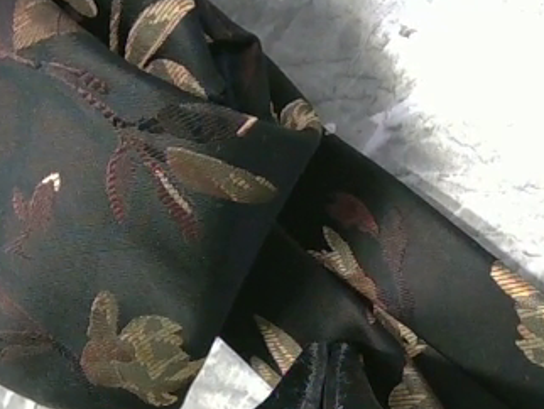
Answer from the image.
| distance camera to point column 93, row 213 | 11.9 cm |
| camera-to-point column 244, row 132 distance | 11.4 cm |
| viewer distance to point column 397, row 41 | 14.2 cm |
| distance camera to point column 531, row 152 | 12.8 cm |
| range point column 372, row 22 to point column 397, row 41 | 0.7 cm |
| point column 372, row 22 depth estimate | 14.5 cm |
